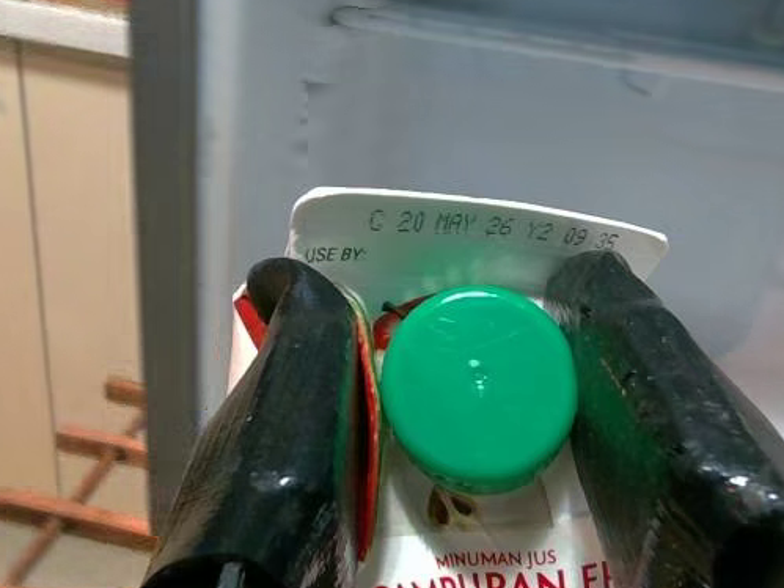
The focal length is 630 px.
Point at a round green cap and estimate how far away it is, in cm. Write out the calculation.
Location: (481, 385)
Endpoints: (468, 286), (488, 493)
Size in the image = √((488 - 468)² + (493 - 286)²) = 208 px
Actual size ≈ 2.8 cm
Distance from the camera = focal length · actual size / size in the image = 630 · 2.8 / 208 = 8.5 cm
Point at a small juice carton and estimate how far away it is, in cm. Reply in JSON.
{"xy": [481, 511], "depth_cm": 9.2}
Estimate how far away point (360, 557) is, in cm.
8.5
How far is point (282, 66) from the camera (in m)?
0.23
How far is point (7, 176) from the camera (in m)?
0.71
